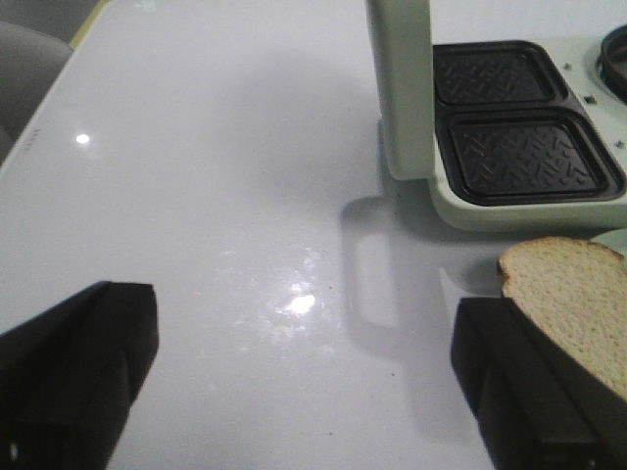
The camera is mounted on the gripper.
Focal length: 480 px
Tell me the distance from the viewpoint to the surface at (489, 136). Report lengths in millimetres. Return JSON. Answer: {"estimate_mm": 436}
Tell me the distance from the viewpoint to the surface at (118, 63). Report lengths in millimetres. Return JSON. Answer: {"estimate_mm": 683}
Tell me the distance from the viewpoint to the surface at (336, 117). Report lengths in millimetres. Return JSON. Answer: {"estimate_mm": 564}
Tell me the distance from the viewpoint to the surface at (300, 364). Report lengths in millimetres. Return JSON. Answer: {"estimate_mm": 357}
